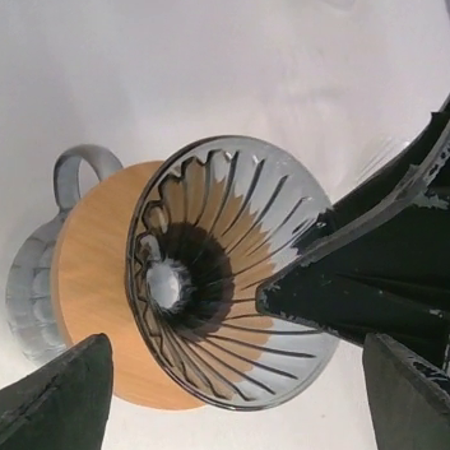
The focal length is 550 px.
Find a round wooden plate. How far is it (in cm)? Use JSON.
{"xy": [92, 310], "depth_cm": 23.6}
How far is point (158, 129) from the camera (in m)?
0.389
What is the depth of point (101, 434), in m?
0.136
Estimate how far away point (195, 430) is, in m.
0.381
